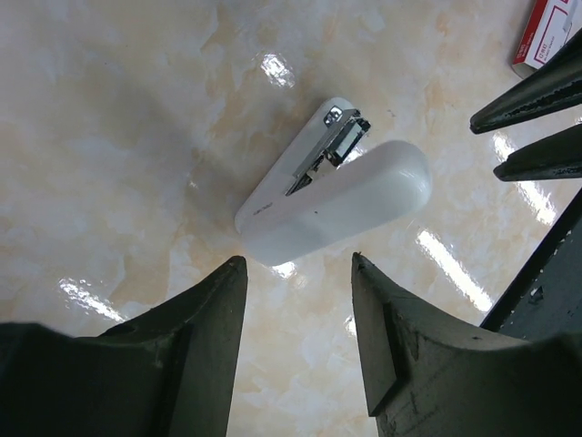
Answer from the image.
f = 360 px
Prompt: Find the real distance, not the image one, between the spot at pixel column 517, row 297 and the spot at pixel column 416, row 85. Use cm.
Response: About 21.4cm apart.

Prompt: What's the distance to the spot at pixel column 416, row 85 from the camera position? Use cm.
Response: Estimated at 24.8cm.

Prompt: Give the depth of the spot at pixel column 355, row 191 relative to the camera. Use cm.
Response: 14.2cm from the camera.

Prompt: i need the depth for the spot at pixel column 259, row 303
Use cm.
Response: The camera is 23.3cm from the spot at pixel column 259, row 303.

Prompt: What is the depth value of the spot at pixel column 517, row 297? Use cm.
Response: Roughly 31.9cm from the viewpoint.

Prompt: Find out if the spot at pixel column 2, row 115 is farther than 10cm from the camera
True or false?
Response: true

